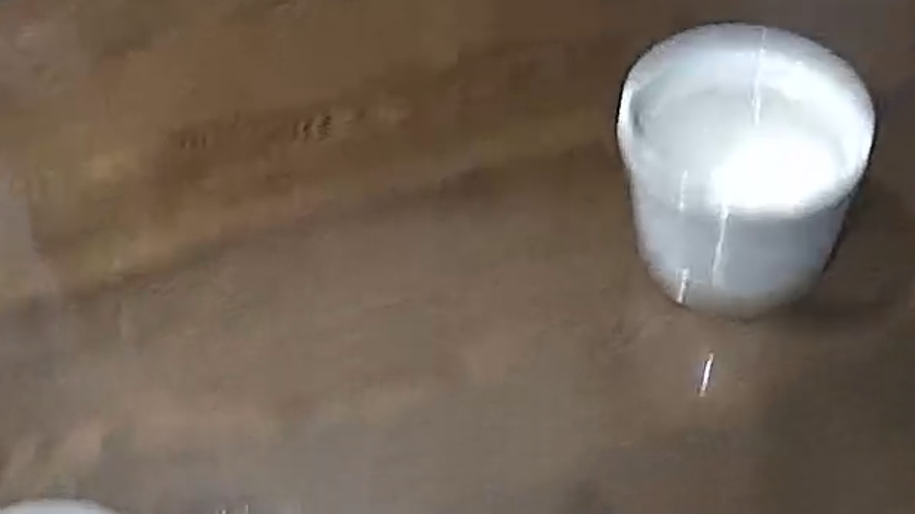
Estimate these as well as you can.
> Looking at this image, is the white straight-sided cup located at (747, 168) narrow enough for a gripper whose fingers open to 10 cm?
yes
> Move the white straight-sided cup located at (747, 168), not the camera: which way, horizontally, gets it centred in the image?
left
